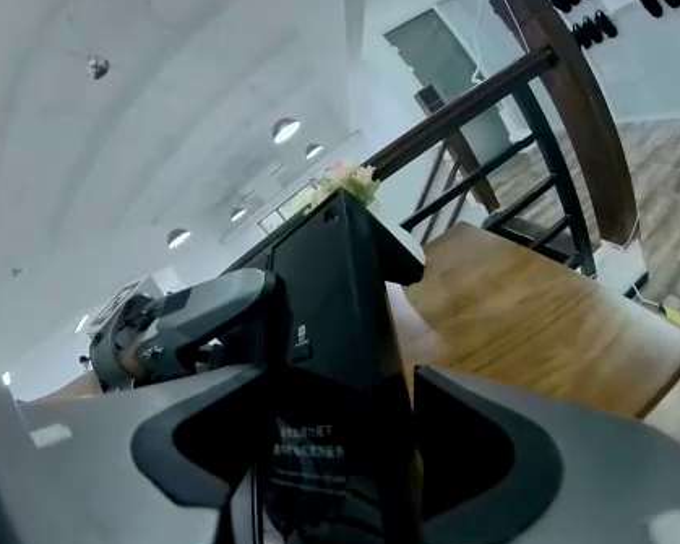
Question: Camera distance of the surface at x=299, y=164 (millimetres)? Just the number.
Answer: 6370

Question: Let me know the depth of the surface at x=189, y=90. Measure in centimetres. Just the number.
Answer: 303

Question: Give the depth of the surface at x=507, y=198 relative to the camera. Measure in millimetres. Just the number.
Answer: 2373

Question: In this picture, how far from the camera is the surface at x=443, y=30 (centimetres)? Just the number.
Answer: 257

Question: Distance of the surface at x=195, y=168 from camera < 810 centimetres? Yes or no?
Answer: yes

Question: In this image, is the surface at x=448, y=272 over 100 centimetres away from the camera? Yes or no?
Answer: no

